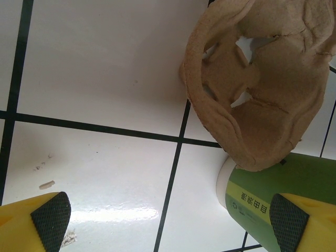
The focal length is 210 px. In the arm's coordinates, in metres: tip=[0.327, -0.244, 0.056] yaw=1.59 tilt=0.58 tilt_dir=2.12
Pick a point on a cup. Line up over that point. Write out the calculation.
Cup: at (252, 195)
Spot straight below the gripper: (133, 168)
Offset right in the picture ≈ 0.068 m
Offset up in the picture ≈ -0.018 m
Picture right, in the arm's axes = (cos(yaw), sin(yaw)) = (cos(1.59), sin(1.59)) = (-0.019, 1.000)
Picture up, in the arm's axes = (-sin(yaw), cos(yaw)) = (-1.000, -0.019)
Move = offset right * picture right + offset up * picture up = 0.068 * (-0.019, 1.000) + (-0.018) * (-1.000, -0.019) = (0.017, 0.068) m
Goal = tip + move = (0.327, -0.244) + (0.017, 0.068) = (0.344, -0.176) m
Length of the move = sqrt(0.017^2 + 0.068^2) = 0.070 m
Already lined up (within 0.02 m)? 0.070 >= 0.02, so no
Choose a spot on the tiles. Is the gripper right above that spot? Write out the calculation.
Tiles: at (95, 63)
Spot straight below the gripper: (133, 168)
Offset right in the picture ≈ -0.020 m
Offset up in the picture ≈ 0.065 m
Picture right, in the arm's axes = (cos(yaw), sin(yaw)) = (cos(1.59), sin(1.59)) = (-0.019, 1.000)
Picture up, in the arm's axes = (-sin(yaw), cos(yaw)) = (-1.000, -0.019)
Move = offset right * picture right + offset up * picture up = -0.020 * (-0.019, 1.000) + 0.065 * (-1.000, -0.019) = (-0.065, -0.021) m
Goal = tip + move = (0.327, -0.244) + (-0.065, -0.021) = (0.262, -0.265) m
Length of the move = sqrt((-0.065)^2 + (-0.021)^2) = 0.068 m
Lined up (within 0.02 m)? 0.068 >= 0.02, so no
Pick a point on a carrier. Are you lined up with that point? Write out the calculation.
Carrier: at (252, 79)
Spot straight below the gripper: (133, 168)
Offset right in the picture ≈ 0.099 m
Offset up in the picture ≈ 0.059 m
Picture right, in the arm's axes = (cos(yaw), sin(yaw)) = (cos(1.59), sin(1.59)) = (-0.019, 1.000)
Picture up, in the arm's axes = (-sin(yaw), cos(yaw)) = (-1.000, -0.019)
Move = offset right * picture right + offset up * picture up = 0.099 * (-0.019, 1.000) + 0.059 * (-1.000, -0.019) = (-0.061, 0.098) m
Goal = tip + move = (0.327, -0.244) + (-0.061, 0.098) = (0.266, -0.146) m
Length of the move = sqrt((-0.061)^2 + 0.098^2) = 0.115 m
Lined up (within 0.02 m)? 0.115 >= 0.02, so no
